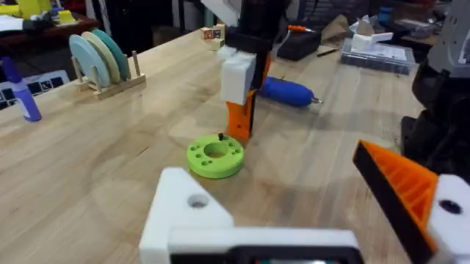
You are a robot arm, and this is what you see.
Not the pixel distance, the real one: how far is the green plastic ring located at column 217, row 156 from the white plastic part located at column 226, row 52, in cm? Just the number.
16.2
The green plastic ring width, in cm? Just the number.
8.5
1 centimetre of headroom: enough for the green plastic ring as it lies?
no
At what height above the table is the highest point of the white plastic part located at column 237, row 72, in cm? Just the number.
16.3
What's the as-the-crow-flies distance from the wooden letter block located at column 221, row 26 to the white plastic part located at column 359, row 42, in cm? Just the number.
45.7
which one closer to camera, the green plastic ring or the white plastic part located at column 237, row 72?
white plastic part
